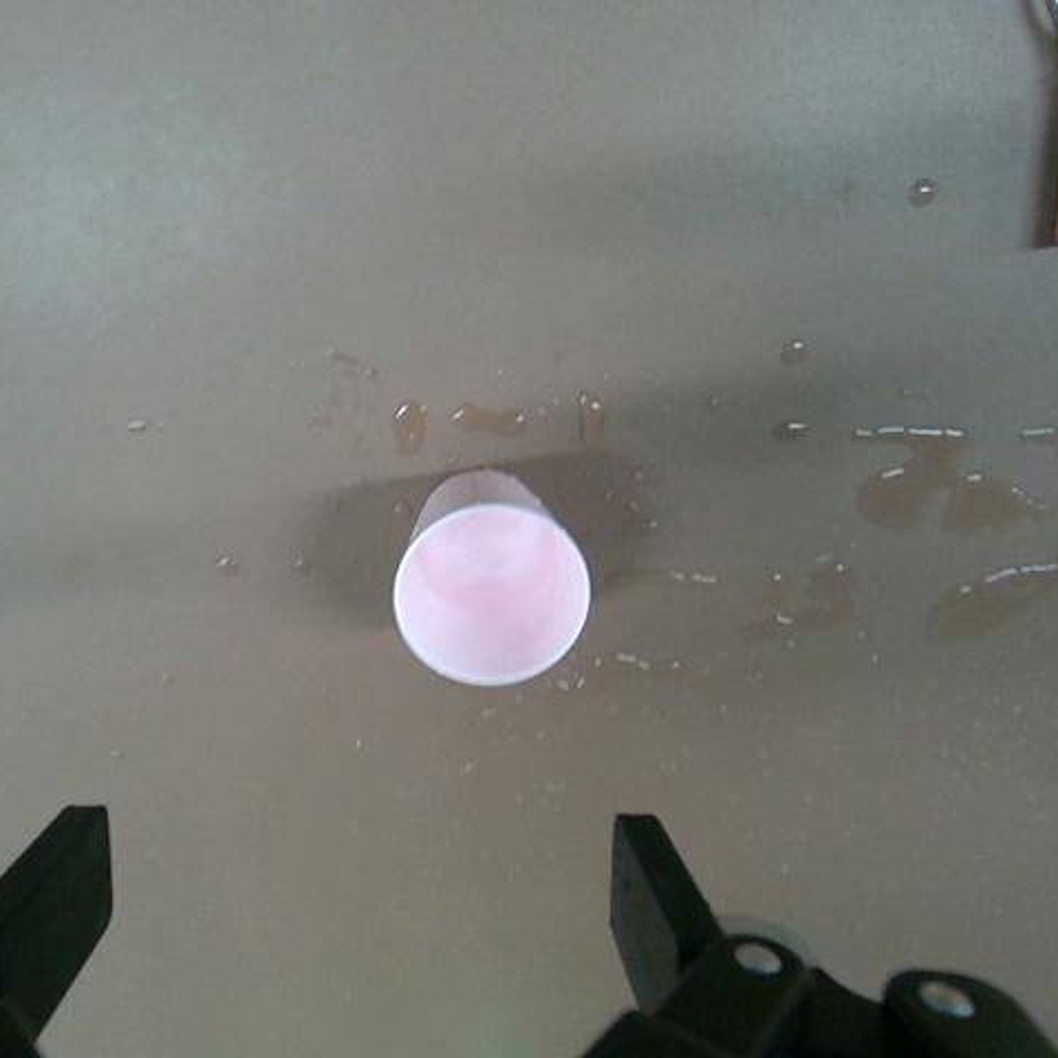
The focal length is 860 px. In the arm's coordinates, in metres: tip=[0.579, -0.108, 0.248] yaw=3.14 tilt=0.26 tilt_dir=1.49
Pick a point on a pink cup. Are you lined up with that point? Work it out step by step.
Pink cup: pixel (490, 578)
Going straight down, the gripper lands at: (404, 487)
Offset right in the picture ≈ 0.040 m
Offset up in the picture ≈ -0.043 m
Picture right, in the arm's axes = (cos(yaw), sin(yaw)) = (cos(3.14), sin(3.14)) = (-1.000, 0.002)
Picture up, in the arm's axes = (-sin(yaw), cos(yaw)) = (-0.002, -1.000)
Move = offset right × picture right + offset up × picture up = 0.040 × (-1.000, 0.002) + (-0.043) × (-0.002, -1.000) = (-0.040, 0.043) m
Target = tip + move = (0.579, -0.108) + (-0.040, 0.043) = (0.539, -0.065) m
Distance to move = √((-0.040)² + 0.043²) = 0.059 m
Lined up (within 0.02 m)? 0.059 ≥ 0.02, so no
